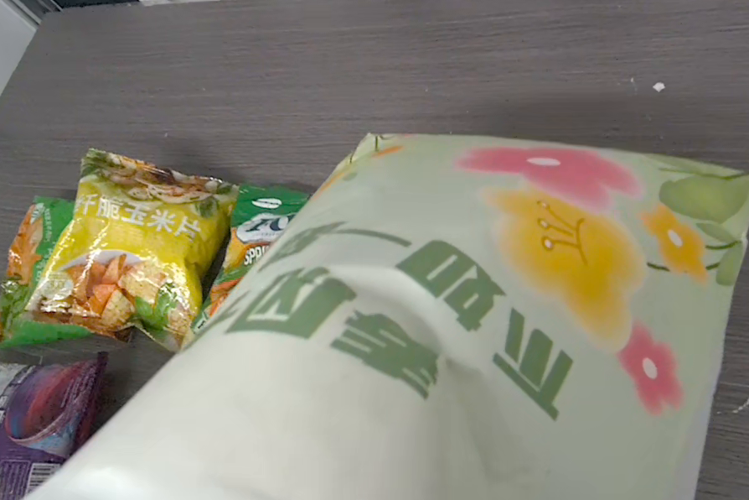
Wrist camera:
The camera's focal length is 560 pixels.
Does a band rising from the image's bottom edge touch the snack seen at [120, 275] before it touches the purple packet seen at [8, 422]?
=> no
To centre the snack, which direction would be counterproductive to pan, left or right?
=> right
If the image is revealed gradually from the bottom up, which of the snack or the purple packet seen at [8, 422] appears last?
=> the snack
